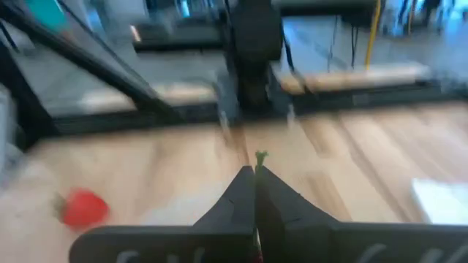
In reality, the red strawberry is 4cm wide.
